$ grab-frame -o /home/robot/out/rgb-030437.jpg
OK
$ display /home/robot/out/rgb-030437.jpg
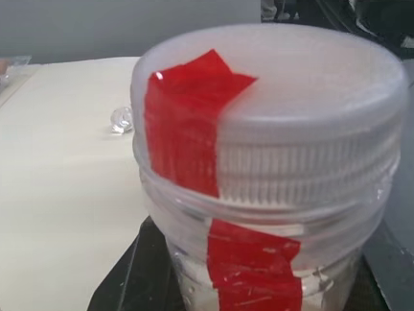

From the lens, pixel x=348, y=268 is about 62 mm away.
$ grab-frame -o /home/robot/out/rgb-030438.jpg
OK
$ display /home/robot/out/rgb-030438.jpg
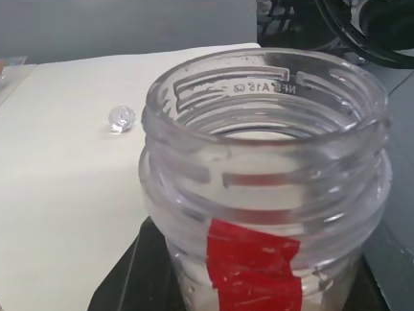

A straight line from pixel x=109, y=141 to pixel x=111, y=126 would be 32 mm long.
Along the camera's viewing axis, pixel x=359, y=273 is 63 mm out.
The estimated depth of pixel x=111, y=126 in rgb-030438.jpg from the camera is 449 mm.
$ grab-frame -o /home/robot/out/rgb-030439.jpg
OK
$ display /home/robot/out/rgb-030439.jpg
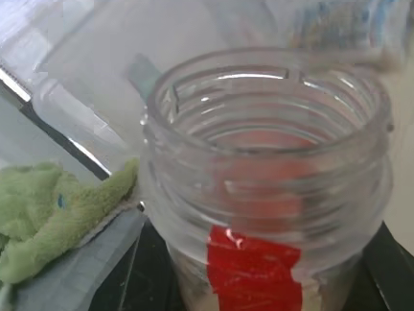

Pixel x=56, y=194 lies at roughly 297 mm from the camera.
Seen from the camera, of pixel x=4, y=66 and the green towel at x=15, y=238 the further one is pixel x=4, y=66.
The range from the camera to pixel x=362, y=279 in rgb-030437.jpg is 62 mm.
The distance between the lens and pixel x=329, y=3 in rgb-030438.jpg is 257 mm.
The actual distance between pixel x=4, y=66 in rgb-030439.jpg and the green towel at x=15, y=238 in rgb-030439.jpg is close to 379 mm.
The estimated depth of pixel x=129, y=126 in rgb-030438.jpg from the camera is 443 mm.
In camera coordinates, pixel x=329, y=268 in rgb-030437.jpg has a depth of 60 mm.
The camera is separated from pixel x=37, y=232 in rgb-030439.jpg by 286 mm.
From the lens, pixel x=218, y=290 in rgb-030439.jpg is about 59 mm away.
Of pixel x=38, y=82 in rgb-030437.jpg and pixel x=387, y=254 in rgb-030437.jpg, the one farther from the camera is pixel x=38, y=82 in rgb-030437.jpg.
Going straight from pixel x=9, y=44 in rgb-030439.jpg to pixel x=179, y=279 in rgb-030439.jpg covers 615 mm.
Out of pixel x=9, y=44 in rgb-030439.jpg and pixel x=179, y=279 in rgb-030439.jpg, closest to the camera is pixel x=179, y=279 in rgb-030439.jpg.
